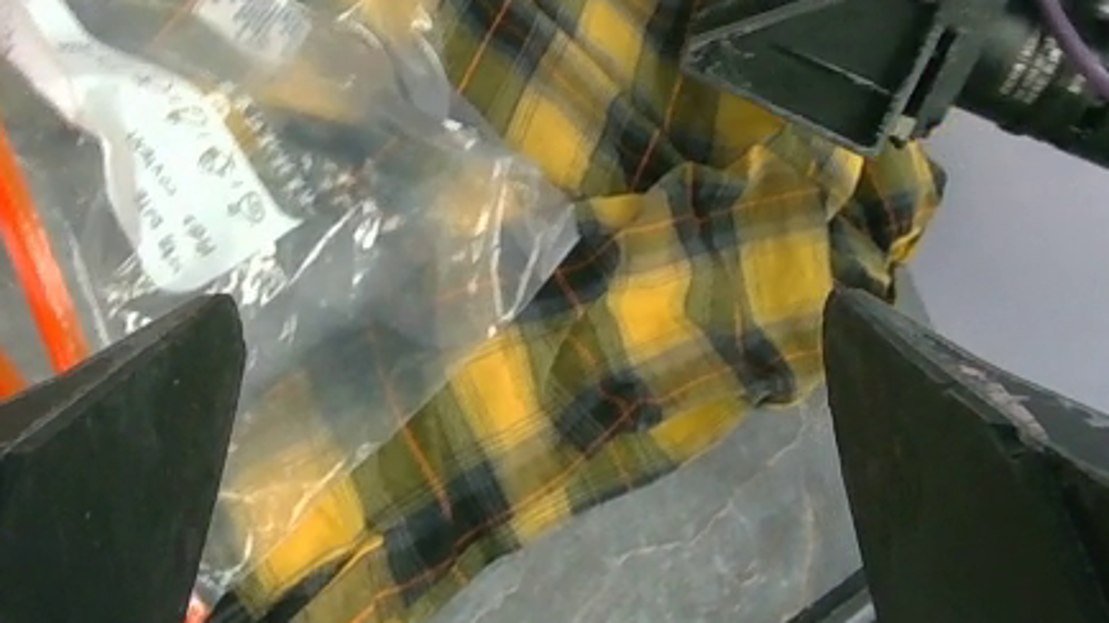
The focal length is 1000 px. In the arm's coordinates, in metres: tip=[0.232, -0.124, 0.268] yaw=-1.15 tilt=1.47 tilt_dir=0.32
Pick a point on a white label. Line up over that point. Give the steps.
White label: pixel (195, 208)
Going straight down, the gripper lands at: (2, 555)
Gap right in the picture ≈ 0.012 m
Gap up in the picture ≈ 0.099 m
Picture right, in the arm's axes = (cos(yaw), sin(yaw)) = (cos(-1.15), sin(-1.15)) = (0.408, -0.913)
Picture up, in the arm's axes = (-sin(yaw), cos(yaw)) = (0.913, 0.408)
Move = gap right × picture right + gap up × picture up = 0.012 × (0.408, -0.913) + 0.099 × (0.913, 0.408) = (0.095, 0.029) m
New position = tip + move = (0.232, -0.124) + (0.095, 0.029) = (0.327, -0.095) m
Distance to move = √(0.095² + 0.029²) = 0.099 m
Lined up before moving (within 0.02 m)? 0.099 ≥ 0.02, so no
